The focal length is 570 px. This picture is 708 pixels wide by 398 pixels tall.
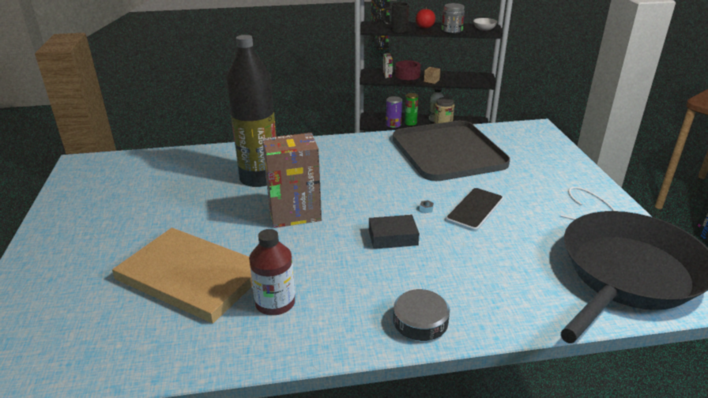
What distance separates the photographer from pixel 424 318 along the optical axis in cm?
83.6

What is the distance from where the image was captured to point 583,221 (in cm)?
104.0

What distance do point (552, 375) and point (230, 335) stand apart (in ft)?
3.568

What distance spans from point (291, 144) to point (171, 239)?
0.275 metres

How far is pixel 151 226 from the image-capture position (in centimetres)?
109.9

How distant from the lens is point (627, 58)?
1.837 m

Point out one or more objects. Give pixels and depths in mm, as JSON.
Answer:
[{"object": "tray", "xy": [450, 151], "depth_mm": 1348}, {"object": "bottle", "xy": [272, 275], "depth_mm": 848}, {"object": "box", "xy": [393, 231], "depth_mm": 1031}]

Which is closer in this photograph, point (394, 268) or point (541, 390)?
point (394, 268)

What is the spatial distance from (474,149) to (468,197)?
0.749ft

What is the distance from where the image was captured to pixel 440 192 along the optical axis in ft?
3.932

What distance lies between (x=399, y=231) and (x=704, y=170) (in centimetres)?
205.7

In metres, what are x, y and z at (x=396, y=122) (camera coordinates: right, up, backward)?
(0.182, 0.331, -2.435)

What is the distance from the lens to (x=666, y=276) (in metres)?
0.960

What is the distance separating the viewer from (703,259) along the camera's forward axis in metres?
0.954

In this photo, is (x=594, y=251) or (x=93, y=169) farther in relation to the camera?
(x=93, y=169)

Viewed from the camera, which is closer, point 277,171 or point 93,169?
point 277,171

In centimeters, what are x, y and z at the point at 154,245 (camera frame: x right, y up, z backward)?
(-35.6, -8.2, -101.1)

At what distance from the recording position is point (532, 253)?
1023 millimetres
